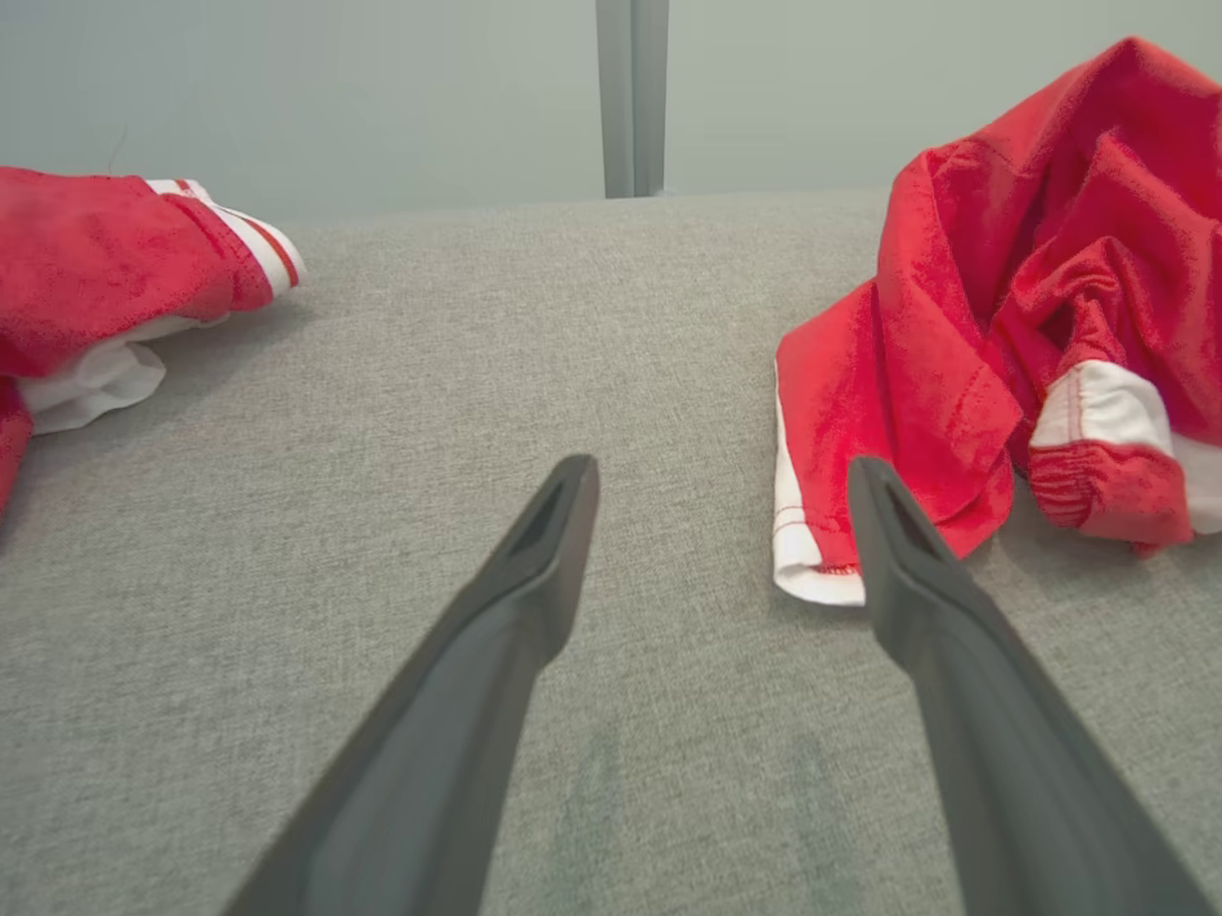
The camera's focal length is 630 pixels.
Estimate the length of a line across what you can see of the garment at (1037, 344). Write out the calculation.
Actual span ~ 12.3 cm
Edges: (997, 119), (1070, 527)
Span in pixels = sqrt((1070 - 997)**2 + (527 - 119)**2) = 414 px
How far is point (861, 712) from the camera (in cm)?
15.4
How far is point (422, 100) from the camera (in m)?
0.550
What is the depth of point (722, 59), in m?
0.632
